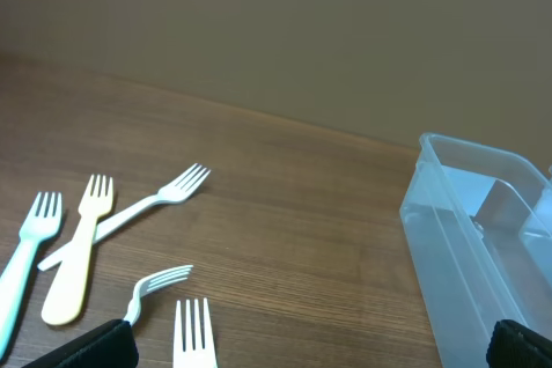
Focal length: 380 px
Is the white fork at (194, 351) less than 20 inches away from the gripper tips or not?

yes

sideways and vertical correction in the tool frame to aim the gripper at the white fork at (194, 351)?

left: 3.1 inches; down: 4.9 inches

